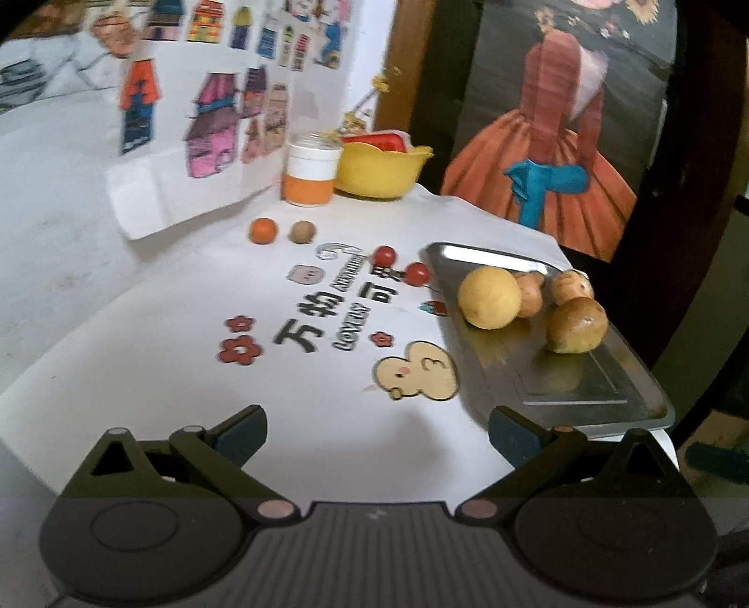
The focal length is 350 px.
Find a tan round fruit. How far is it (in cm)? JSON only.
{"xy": [490, 298], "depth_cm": 27.7}
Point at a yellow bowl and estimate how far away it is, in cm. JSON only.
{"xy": [370, 171], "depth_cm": 52.1}
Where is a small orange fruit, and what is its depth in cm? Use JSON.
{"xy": [263, 231], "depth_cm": 35.7}
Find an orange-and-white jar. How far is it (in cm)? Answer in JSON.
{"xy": [313, 153], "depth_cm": 44.1}
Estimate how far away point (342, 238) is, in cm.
41.7
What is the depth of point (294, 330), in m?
0.25
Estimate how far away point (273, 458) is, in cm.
16.5
